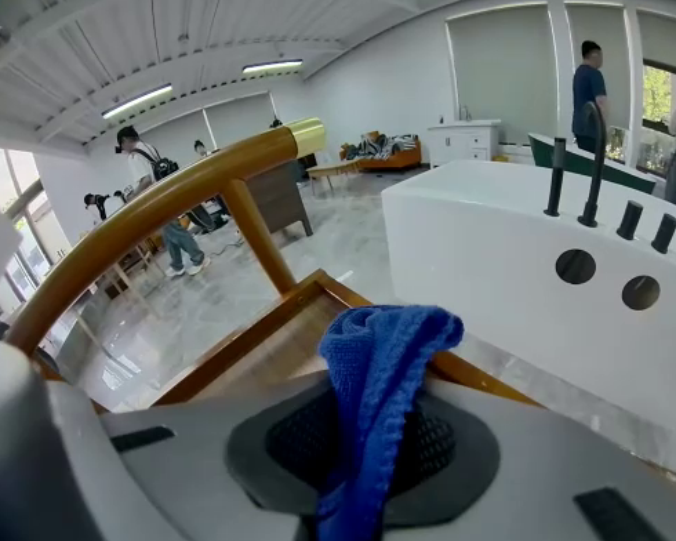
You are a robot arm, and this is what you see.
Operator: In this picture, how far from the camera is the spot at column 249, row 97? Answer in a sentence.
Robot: The camera is separated from the spot at column 249, row 97 by 4.030 metres.
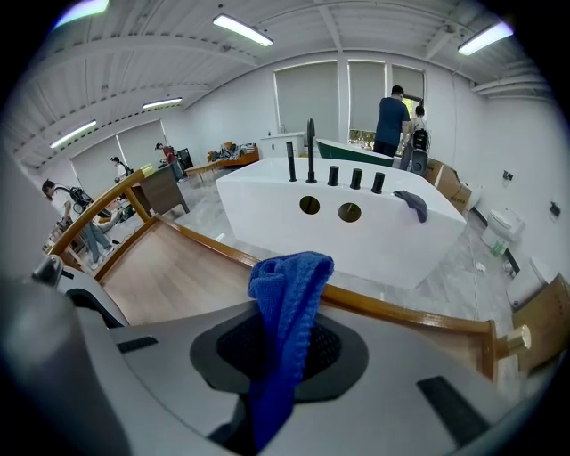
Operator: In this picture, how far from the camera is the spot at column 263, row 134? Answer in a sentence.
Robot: The camera is separated from the spot at column 263, row 134 by 3.229 metres.
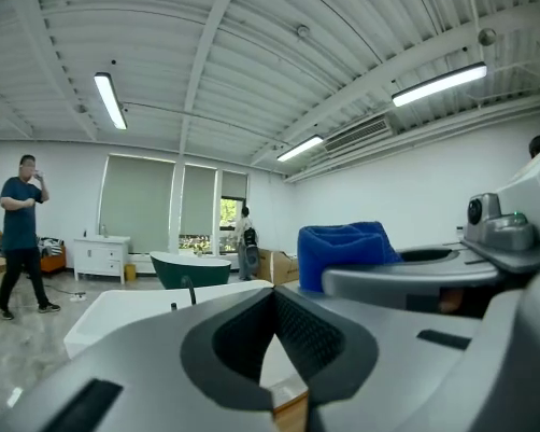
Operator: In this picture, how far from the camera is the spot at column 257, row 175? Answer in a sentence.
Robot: The camera is separated from the spot at column 257, row 175 by 4.326 metres.
